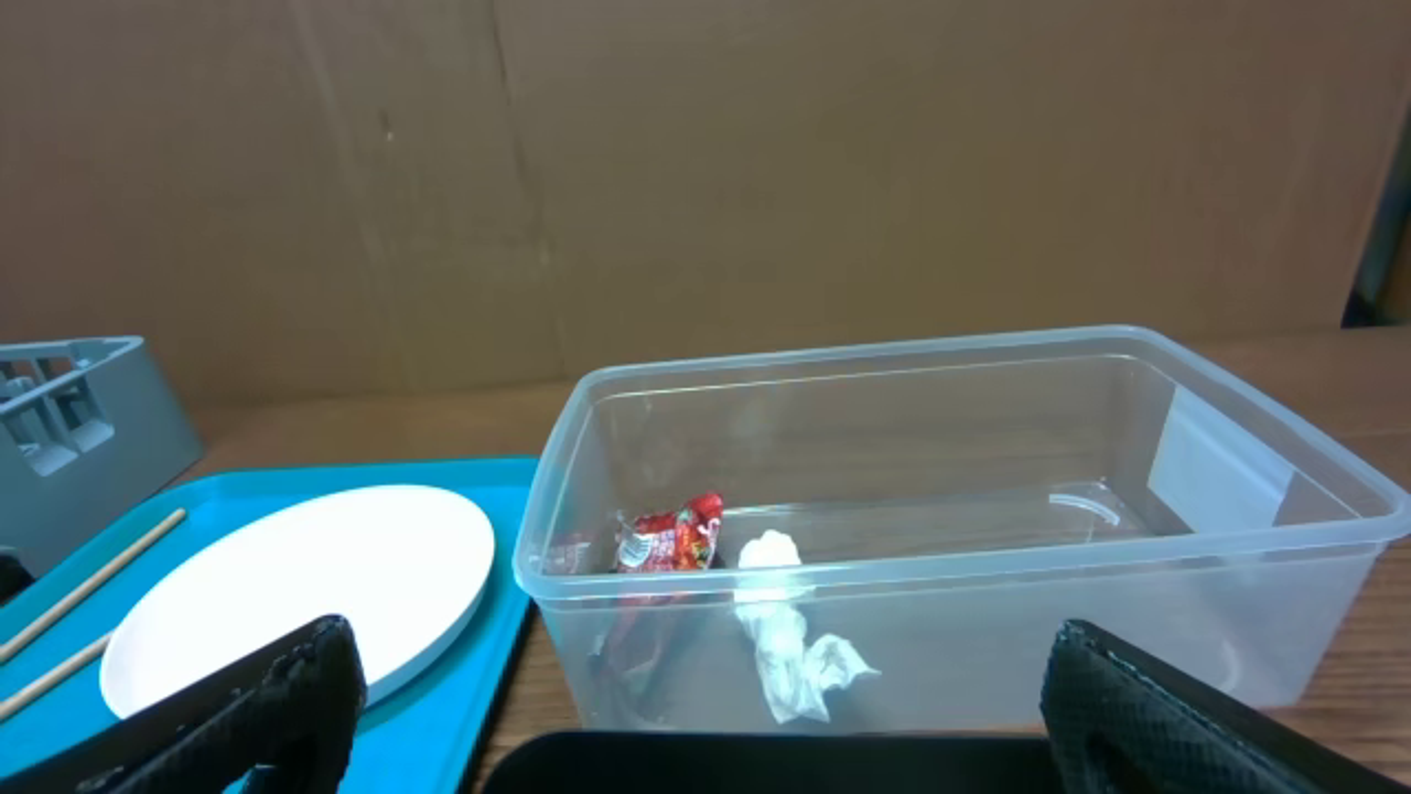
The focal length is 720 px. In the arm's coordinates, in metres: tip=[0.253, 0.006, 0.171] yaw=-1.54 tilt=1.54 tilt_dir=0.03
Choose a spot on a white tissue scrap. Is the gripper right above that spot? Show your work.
White tissue scrap: pixel (801, 671)
Going straight down, the gripper lands: below the picture
Error right in the picture ≈ 0.025 m
Error up in the picture ≈ 0.133 m
Picture right, in the arm's axes = (cos(yaw), sin(yaw)) = (cos(-1.54), sin(-1.54)) = (0.031, -1.000)
Picture up, in the arm's axes = (-sin(yaw), cos(yaw)) = (1.000, 0.031)
Move = error right × picture right + error up × picture up = 0.025 × (0.031, -1.000) + 0.133 × (1.000, 0.031) = (0.134, -0.021) m
Target = tip + move = (0.253, 0.006) + (0.134, -0.021) = (0.387, -0.015) m
Length of the move = √(0.134² + (-0.021)²) = 0.136 m
Lined up (within 0.02 m)? 0.136 ≥ 0.02, so no
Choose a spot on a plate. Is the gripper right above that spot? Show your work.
Plate: pixel (375, 554)
Going straight down, the gripper lands: below the picture
Error right in the picture ≈ -0.212 m
Error up in the picture ≈ 0.268 m
Picture right, in the arm's axes = (cos(yaw), sin(yaw)) = (cos(-1.54), sin(-1.54)) = (0.031, -1.000)
Picture up, in the arm's axes = (-sin(yaw), cos(yaw)) = (1.000, 0.031)
Move = error right × picture right + error up × picture up = -0.212 × (0.031, -1.000) + 0.268 × (1.000, 0.031) = (0.261, 0.220) m
Target = tip + move = (0.253, 0.006) + (0.261, 0.220) = (0.514, 0.226) m
Length of the move = √(0.261² + 0.220²) = 0.341 m
Lined up (within 0.02 m)? 0.341 ≥ 0.02, so no
